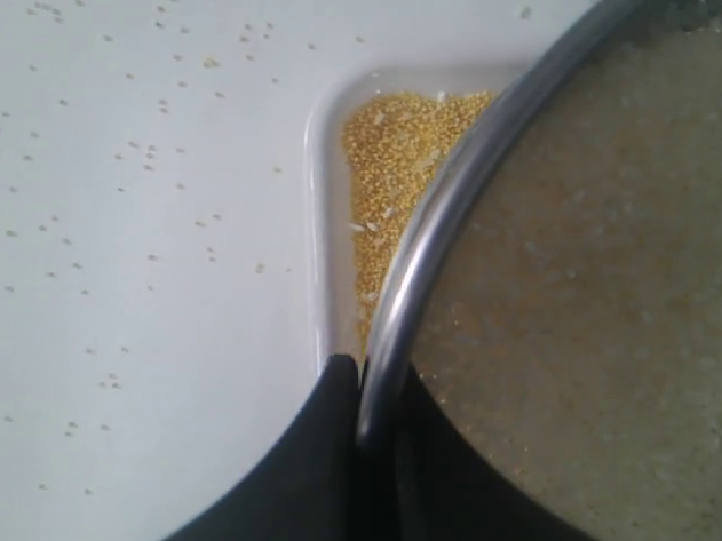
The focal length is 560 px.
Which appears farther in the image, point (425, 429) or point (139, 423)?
point (139, 423)

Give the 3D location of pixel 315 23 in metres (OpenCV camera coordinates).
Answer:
(-0.015, -0.082, 0.183)

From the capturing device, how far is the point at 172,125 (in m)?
0.185

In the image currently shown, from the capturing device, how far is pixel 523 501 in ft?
0.228

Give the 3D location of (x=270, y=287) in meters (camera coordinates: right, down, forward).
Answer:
(-0.031, 0.006, 0.192)

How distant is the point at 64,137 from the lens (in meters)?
0.184

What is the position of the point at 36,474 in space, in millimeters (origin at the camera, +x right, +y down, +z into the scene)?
(-110, 69, 195)

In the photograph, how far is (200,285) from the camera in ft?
0.628

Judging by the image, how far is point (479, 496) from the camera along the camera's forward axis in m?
0.070

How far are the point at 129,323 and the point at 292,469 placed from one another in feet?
0.440

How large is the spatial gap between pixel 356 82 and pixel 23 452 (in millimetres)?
166

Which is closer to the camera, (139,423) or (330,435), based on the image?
(330,435)

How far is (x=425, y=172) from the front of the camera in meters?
0.185

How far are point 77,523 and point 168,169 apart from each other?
0.124 m

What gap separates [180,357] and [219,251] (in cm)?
3.9

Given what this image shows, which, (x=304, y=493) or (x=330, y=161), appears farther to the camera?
(x=330, y=161)

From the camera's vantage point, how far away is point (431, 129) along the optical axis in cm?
18.3

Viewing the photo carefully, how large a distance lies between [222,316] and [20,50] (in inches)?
4.24

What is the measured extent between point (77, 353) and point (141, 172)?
0.065m

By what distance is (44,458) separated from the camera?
0.640ft

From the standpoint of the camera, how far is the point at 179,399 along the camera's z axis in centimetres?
19.5
